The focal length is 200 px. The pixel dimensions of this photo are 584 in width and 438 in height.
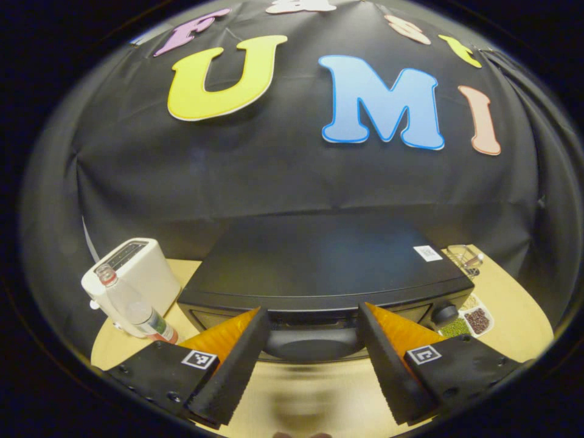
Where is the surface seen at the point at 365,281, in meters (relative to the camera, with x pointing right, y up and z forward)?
(0.077, -0.075, 0.186)

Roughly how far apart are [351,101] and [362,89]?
0.06 metres

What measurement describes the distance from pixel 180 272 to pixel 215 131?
470 millimetres

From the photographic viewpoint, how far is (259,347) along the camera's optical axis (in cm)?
10.9

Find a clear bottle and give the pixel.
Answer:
(130, 304)

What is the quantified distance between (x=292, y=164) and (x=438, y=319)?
453 millimetres

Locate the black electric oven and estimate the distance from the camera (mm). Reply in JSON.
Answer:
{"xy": [325, 267], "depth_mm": 216}

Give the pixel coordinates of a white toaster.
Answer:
(133, 274)

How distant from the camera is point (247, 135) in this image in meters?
0.43

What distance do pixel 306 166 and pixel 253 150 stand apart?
0.14 meters

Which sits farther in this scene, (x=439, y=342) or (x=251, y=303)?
(x=251, y=303)

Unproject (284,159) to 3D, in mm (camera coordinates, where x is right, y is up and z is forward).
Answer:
(-20, 165, 451)

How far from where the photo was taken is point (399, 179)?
45.2 centimetres

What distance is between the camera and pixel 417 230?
283 millimetres

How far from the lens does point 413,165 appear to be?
43.2cm

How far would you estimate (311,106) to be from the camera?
399mm

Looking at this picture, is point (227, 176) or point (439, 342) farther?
point (227, 176)

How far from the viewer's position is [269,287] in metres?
0.19

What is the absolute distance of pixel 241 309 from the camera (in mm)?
162

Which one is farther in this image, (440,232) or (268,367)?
(440,232)
